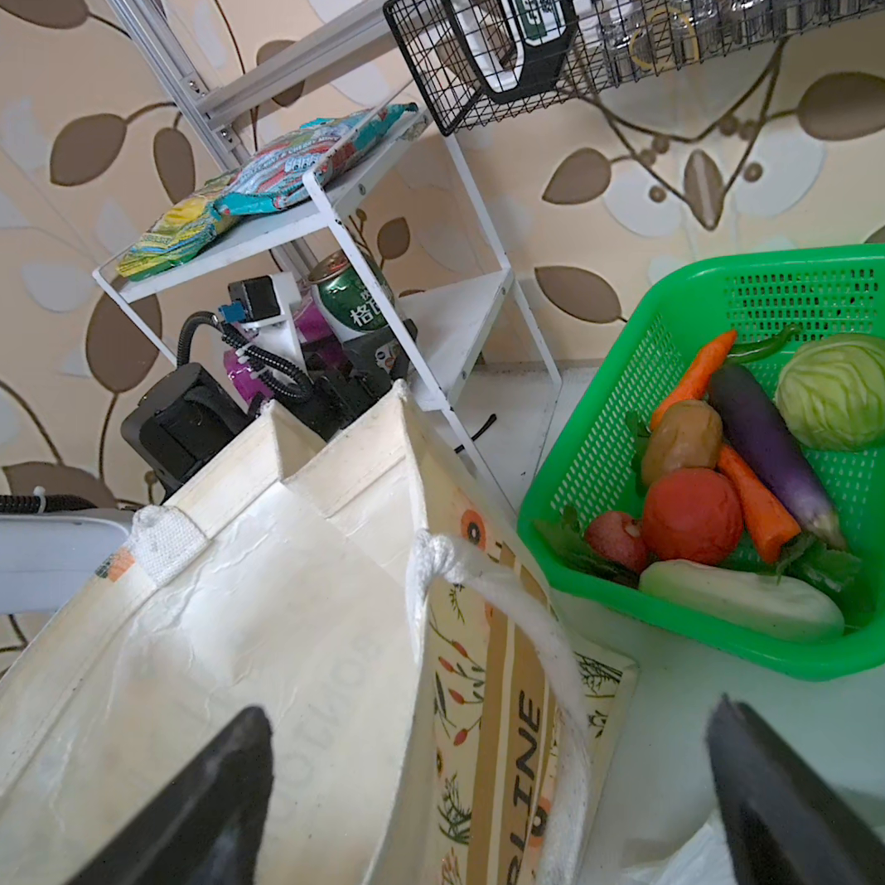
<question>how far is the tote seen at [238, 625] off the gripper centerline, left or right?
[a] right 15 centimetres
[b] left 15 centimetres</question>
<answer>[b]</answer>
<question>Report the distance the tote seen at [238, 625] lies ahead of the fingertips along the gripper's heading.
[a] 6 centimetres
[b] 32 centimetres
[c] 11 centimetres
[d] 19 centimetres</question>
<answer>[d]</answer>
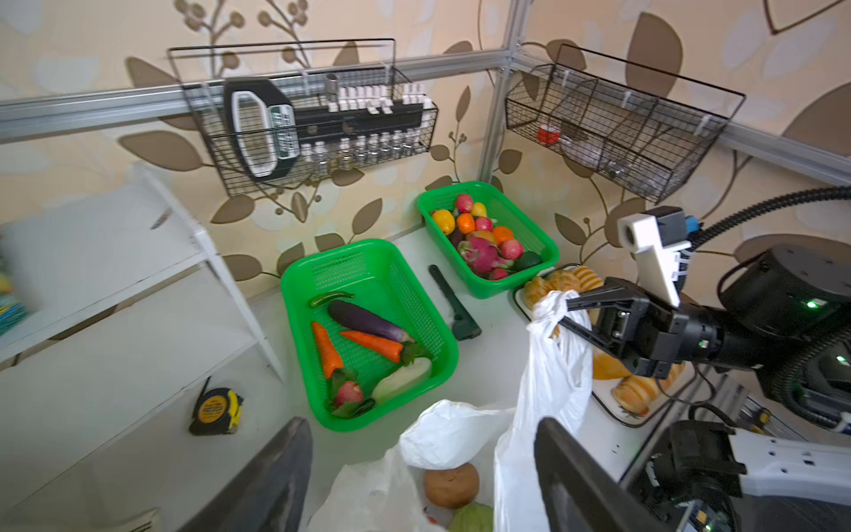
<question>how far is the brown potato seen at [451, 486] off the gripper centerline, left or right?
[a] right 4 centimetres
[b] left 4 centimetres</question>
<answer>[a]</answer>
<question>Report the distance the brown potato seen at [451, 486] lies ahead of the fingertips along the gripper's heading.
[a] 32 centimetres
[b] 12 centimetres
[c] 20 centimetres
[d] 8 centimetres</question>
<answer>[c]</answer>
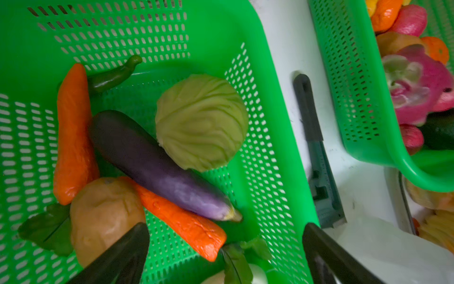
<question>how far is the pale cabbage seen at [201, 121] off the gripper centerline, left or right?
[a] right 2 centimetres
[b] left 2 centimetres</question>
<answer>[b]</answer>
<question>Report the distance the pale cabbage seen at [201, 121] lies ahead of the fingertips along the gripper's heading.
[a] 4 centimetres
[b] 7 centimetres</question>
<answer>[b]</answer>
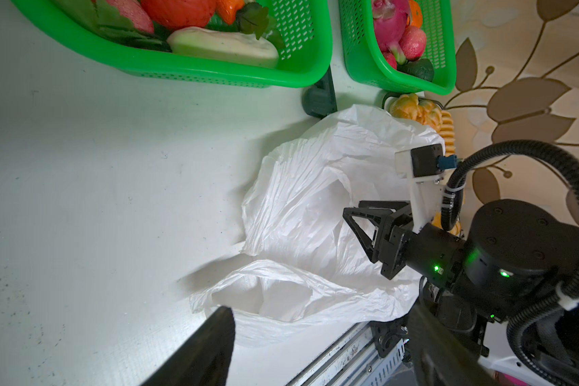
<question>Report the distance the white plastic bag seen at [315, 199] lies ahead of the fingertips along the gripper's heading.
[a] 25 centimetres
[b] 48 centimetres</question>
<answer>[a]</answer>
